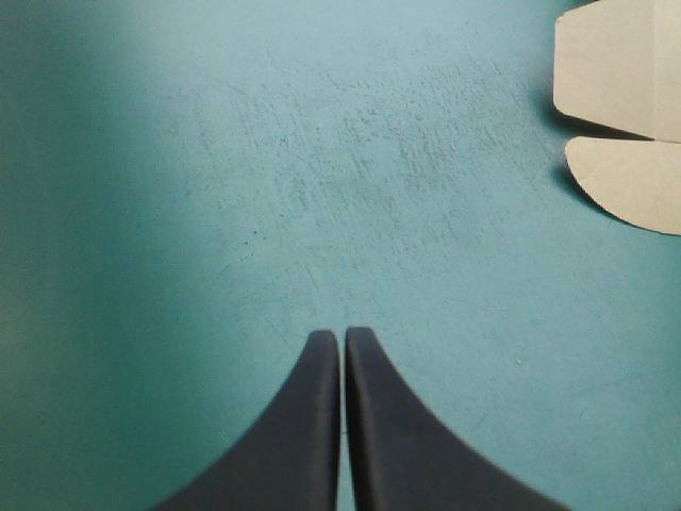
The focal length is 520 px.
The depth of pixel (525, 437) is 15.6 inches.
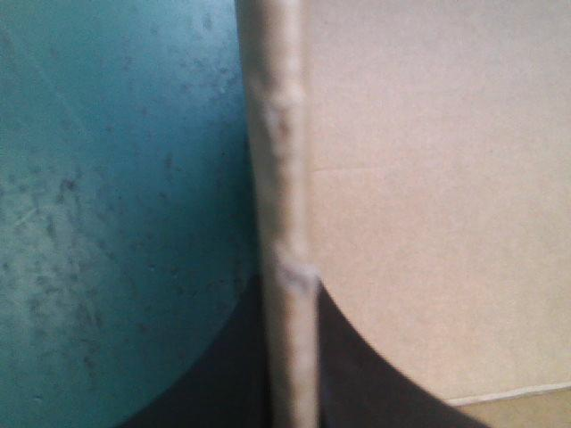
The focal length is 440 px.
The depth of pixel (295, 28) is 7.3 inches.
